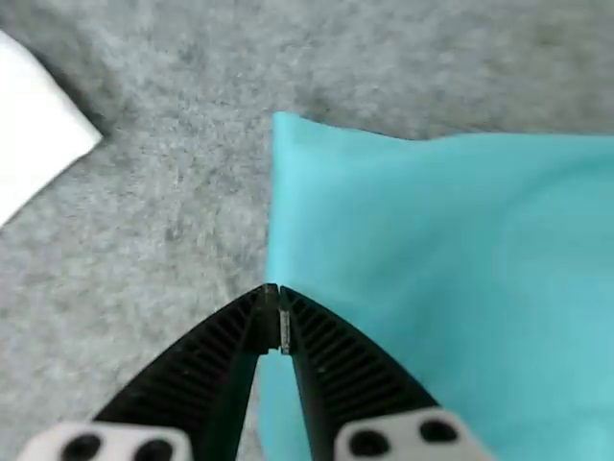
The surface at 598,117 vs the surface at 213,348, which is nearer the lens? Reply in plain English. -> Between the surface at 598,117 and the surface at 213,348, the one that comes first in depth is the surface at 213,348.
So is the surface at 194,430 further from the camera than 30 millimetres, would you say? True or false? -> True.
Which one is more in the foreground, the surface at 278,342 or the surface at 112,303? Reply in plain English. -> Of the surface at 278,342 and the surface at 112,303, the camera is closer to the surface at 278,342.
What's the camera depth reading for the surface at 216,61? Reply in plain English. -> The surface at 216,61 is at a depth of 142 millimetres.
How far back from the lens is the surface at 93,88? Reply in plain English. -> The estimated depth of the surface at 93,88 from the camera is 143 millimetres.
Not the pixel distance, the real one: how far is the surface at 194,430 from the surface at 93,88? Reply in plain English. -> The distance separating the surface at 194,430 and the surface at 93,88 is roughly 114 millimetres.
